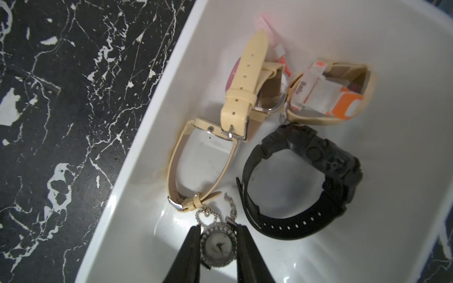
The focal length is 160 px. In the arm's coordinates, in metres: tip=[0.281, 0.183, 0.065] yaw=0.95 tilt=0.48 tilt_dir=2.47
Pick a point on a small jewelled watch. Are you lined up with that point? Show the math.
Small jewelled watch: pixel (217, 247)
Spot straight below the gripper: (229, 234)
Gap right in the picture ≈ -0.007 m
Gap up in the picture ≈ -0.002 m
Picture right, in the arm's axes = (cos(yaw), sin(yaw)) = (cos(0.95), sin(0.95)) = (0.582, 0.813)
Picture up, in the arm's axes = (-sin(yaw), cos(yaw)) = (-0.813, 0.582)
Move = gap right × picture right + gap up × picture up = -0.007 × (0.582, 0.813) + (-0.002) × (-0.813, 0.582) = (-0.002, -0.007) m
Target = tip + move = (0.281, 0.183) + (-0.002, -0.007) = (0.279, 0.176) m
Distance to move = √((-0.002)² + (-0.007)²) = 0.007 m
Lined up (within 0.02 m)? 0.007 < 0.02, so yes
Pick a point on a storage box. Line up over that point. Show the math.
Storage box: pixel (146, 156)
Spot straight below the gripper: (229, 234)
Gap right in the picture ≈ -0.049 m
Gap up in the picture ≈ 0.043 m
Picture right, in the arm's axes = (cos(yaw), sin(yaw)) = (cos(0.95), sin(0.95)) = (0.582, 0.813)
Picture up, in the arm's axes = (-sin(yaw), cos(yaw)) = (-0.813, 0.582)
Move = gap right × picture right + gap up × picture up = -0.049 × (0.582, 0.813) + 0.043 × (-0.813, 0.582) = (-0.063, -0.015) m
Target = tip + move = (0.281, 0.183) + (-0.063, -0.015) = (0.218, 0.168) m
Distance to move = √((-0.063)² + (-0.015)²) = 0.065 m
Lined up already (within 0.02 m)? 0.065 ≥ 0.02, so no
